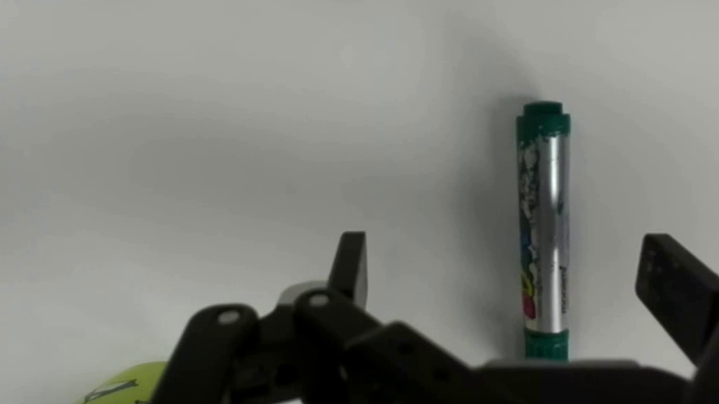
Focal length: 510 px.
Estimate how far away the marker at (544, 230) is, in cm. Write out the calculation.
True size ≈ 1.8 cm
Opposite edges: (519, 230), (569, 230)
Apparent size = 569 − 519 = 50 px
Depth = focal length × true size / apparent size = 510 × 1.8 / 50 = 18.4 cm
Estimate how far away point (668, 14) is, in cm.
19.2
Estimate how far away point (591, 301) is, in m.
0.210
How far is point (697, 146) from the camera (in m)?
0.198
